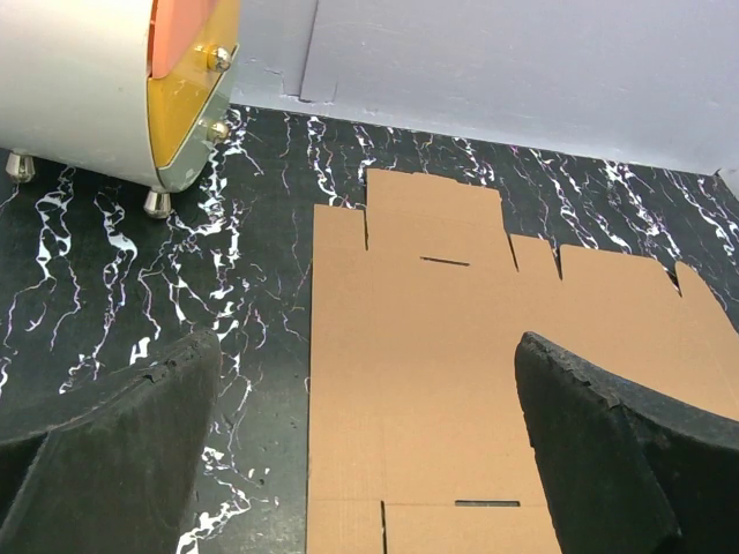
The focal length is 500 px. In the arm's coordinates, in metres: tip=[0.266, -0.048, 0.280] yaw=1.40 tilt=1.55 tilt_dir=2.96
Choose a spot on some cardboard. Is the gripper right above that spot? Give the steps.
Cardboard: at (435, 285)
Going straight down, the gripper lands at: (260, 532)
Error right in the image ≈ 0.151 m
Error up in the image ≈ 0.249 m
Image right, in the arm's axes = (cos(yaw), sin(yaw)) = (cos(1.40), sin(1.40)) = (0.170, 0.985)
Image up, in the arm's axes = (-sin(yaw), cos(yaw)) = (-0.985, 0.170)
Move = error right × image right + error up × image up = 0.151 × (0.170, 0.985) + 0.249 × (-0.985, 0.170) = (-0.220, 0.191) m
Goal = tip + move = (0.266, -0.048) + (-0.220, 0.191) = (0.046, 0.143) m
Length of the move = √((-0.220)² + 0.191²) = 0.291 m
Lined up (within 0.02 m)? 0.291 ≥ 0.02, so no
